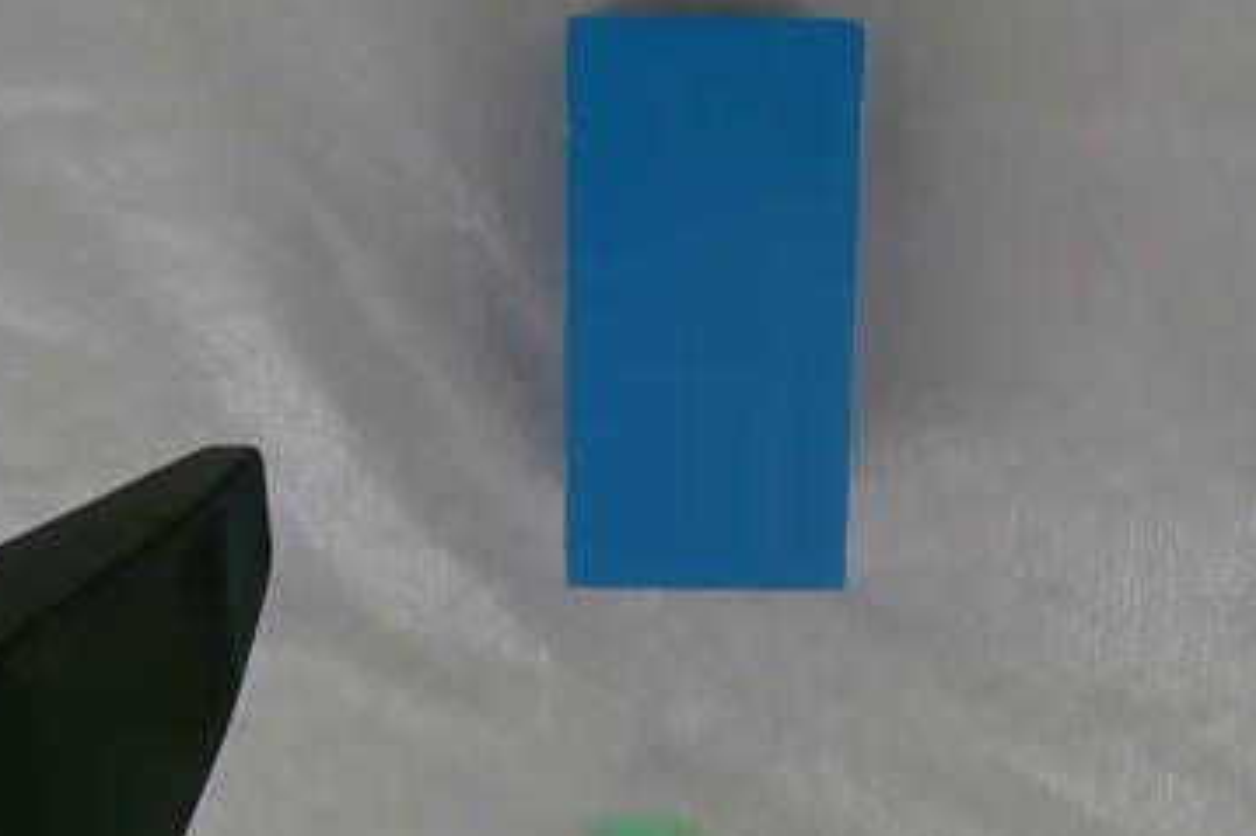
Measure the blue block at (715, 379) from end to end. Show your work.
Real size: about 7.8 cm
Opposite edges: (715, 19), (715, 585)
Apparent size = 585 - 19 = 566 px
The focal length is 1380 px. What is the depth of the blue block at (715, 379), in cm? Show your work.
Depth = focal length * real size / apparent size = 1380 * 7.8 / 566 = 19.0 cm
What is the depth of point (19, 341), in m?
0.22
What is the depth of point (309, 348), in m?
0.22
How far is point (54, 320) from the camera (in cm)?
22.1
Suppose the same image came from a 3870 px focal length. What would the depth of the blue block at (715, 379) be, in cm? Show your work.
Depth = focal length * real size / apparent size = 3870 * 7.8 / 566 = 53.3 cm
